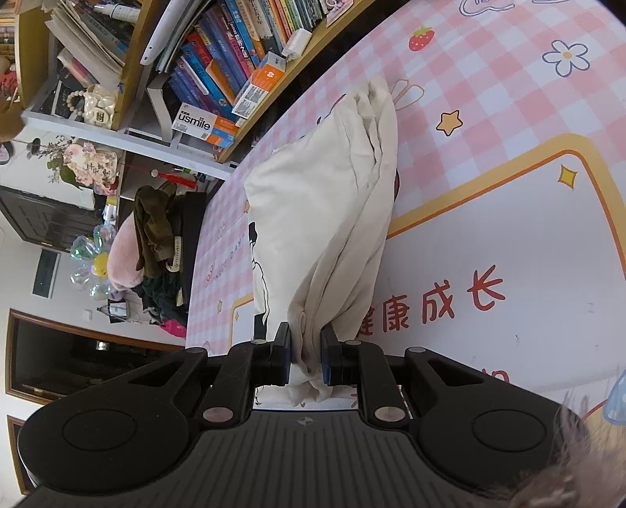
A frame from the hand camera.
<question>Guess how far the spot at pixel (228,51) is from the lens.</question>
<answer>444 millimeters</answer>
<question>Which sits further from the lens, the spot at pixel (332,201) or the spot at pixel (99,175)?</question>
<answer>the spot at pixel (99,175)</answer>
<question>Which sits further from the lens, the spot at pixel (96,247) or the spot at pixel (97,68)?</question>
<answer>the spot at pixel (96,247)</answer>
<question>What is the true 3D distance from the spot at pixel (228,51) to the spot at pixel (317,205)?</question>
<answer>410 millimeters</answer>
